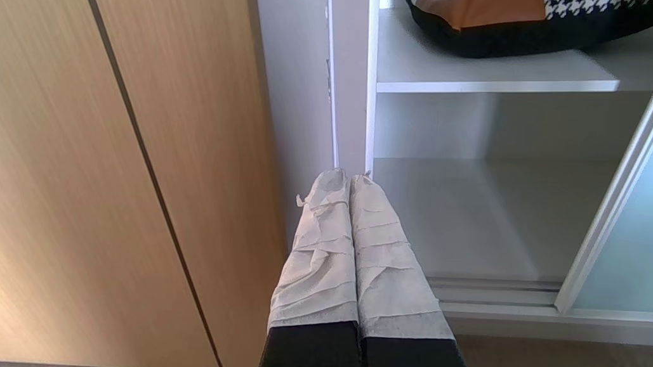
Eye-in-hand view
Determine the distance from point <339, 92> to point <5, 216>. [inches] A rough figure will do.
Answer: Taking depth into account, point <339, 92> and point <5, 216> are 18 in apart.
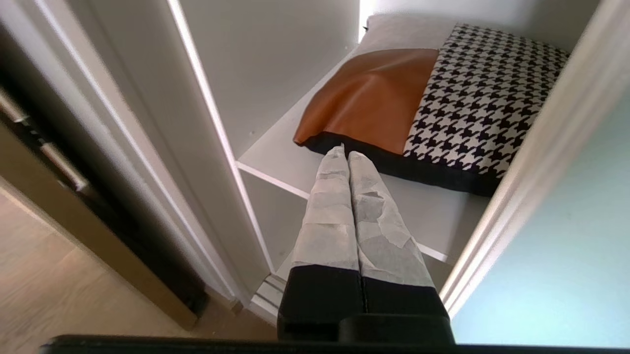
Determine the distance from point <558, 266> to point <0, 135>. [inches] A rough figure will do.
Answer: Taking depth into account, point <558, 266> and point <0, 135> are 24 in apart.
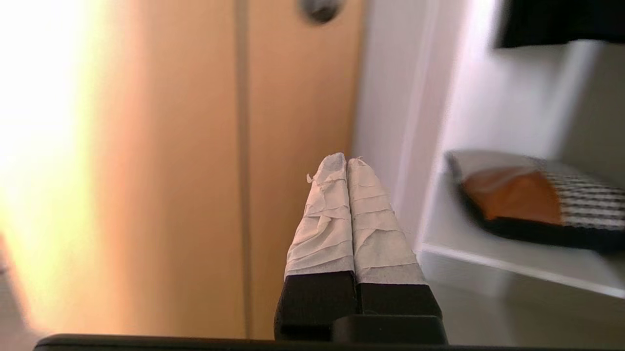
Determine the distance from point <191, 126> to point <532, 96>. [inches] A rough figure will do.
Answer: Taking depth into account, point <191, 126> and point <532, 96> are 38 in apart.
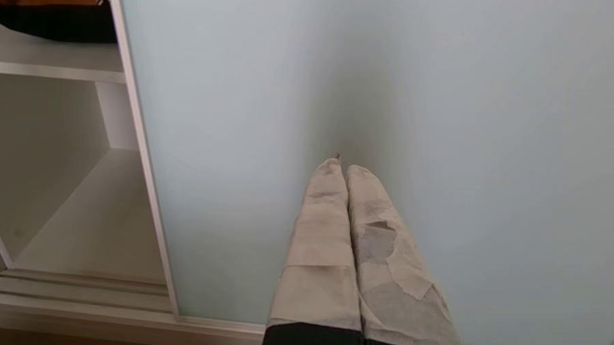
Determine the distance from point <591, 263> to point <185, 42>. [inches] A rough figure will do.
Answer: Taking depth into account, point <591, 263> and point <185, 42> are 27 in apart.
